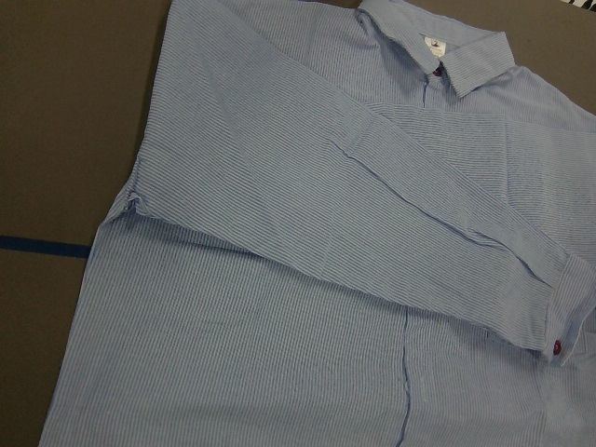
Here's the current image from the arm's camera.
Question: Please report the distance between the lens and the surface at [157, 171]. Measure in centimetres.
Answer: 35.5 centimetres

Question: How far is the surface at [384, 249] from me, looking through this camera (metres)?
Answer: 0.395 metres

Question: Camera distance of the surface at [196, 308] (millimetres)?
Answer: 341 millimetres

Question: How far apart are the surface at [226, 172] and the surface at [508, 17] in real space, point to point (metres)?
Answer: 0.407 metres

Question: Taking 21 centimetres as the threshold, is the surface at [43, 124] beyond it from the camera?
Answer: yes

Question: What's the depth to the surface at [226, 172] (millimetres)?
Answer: 376 millimetres

